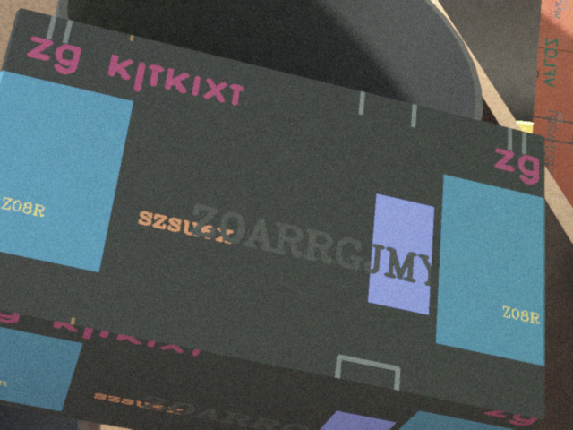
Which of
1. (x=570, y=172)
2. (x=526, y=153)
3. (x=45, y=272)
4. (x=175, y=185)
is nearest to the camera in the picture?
(x=45, y=272)

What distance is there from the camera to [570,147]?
0.600 meters

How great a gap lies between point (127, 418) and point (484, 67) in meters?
0.685

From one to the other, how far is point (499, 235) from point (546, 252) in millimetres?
93

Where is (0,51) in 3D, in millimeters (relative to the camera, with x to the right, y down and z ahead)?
(-176, -100, 762)

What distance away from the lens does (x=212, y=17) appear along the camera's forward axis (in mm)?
571

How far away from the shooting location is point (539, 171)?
1.172 feet

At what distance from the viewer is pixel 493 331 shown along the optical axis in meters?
0.328

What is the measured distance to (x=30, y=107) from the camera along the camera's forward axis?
12.74 inches

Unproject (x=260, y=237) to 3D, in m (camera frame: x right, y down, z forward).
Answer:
(-0.007, 0.006, 0.323)

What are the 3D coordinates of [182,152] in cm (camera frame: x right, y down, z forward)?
(-2.8, -1.6, 32.9)

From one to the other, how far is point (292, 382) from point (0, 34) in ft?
1.640

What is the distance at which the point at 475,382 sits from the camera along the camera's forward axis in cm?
32.0

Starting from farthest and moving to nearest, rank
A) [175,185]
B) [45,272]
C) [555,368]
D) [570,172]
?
1. [570,172]
2. [555,368]
3. [175,185]
4. [45,272]

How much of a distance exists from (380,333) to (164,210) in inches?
2.52

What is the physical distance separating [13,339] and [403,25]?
28.4 centimetres

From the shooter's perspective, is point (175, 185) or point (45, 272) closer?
point (45, 272)

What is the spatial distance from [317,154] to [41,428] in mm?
200

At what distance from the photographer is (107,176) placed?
320mm

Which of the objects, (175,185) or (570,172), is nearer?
(175,185)

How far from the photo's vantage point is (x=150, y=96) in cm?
33.5

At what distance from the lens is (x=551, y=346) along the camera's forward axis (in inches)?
16.90
